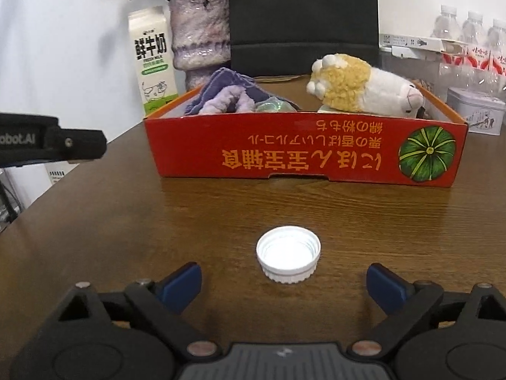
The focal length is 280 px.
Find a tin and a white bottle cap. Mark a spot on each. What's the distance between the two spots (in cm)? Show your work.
Tin: pixel (476, 108), depth ≈ 37.8 cm
White bottle cap: pixel (289, 260), depth ≈ 17.0 cm
Gap in the image plane ≈ 37.2 cm
Depth gap = 37.8 - 17.0 = 20.8 cm
Straight-line distance = √(gap in the image plane² + depth gap²) = √(37.2² + 20.8²) = 42.6 cm
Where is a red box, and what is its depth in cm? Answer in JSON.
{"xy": [304, 154], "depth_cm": 26.0}
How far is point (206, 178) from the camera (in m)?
0.296
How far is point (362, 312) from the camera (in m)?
0.153
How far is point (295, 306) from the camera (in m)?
0.160
